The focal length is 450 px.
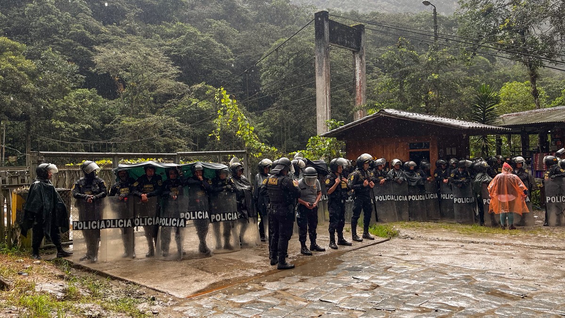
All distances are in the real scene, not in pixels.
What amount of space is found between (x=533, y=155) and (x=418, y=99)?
18.9 feet

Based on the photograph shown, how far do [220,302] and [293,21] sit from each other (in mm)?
47339

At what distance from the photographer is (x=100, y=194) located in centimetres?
786

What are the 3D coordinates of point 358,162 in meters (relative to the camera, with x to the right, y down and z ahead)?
(1.67, 0.08, 9.82)

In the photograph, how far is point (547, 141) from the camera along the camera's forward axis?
1788 centimetres

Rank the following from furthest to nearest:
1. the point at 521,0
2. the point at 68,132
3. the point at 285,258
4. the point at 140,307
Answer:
1. the point at 68,132
2. the point at 521,0
3. the point at 285,258
4. the point at 140,307

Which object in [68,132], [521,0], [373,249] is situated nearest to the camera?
[373,249]

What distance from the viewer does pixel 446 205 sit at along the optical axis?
42.1 ft

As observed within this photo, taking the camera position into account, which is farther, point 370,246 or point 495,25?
point 495,25

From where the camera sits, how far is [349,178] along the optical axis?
31.6ft

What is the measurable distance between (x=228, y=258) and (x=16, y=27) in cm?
3554

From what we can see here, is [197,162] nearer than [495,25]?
Yes

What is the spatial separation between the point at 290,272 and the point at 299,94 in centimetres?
2905

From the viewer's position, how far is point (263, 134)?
32812 millimetres

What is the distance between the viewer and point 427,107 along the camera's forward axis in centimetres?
2094

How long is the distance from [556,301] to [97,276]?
21.1 ft

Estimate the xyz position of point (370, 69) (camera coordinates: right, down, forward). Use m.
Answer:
(7.74, -7.82, 39.19)

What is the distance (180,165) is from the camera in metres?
8.34

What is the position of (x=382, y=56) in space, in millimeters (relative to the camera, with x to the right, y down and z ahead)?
(4790, -4925, 21406)

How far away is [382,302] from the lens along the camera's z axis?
5410mm

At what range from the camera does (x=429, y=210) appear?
1296 cm

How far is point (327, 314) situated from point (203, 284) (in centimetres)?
218

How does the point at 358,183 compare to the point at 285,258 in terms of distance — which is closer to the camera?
the point at 285,258
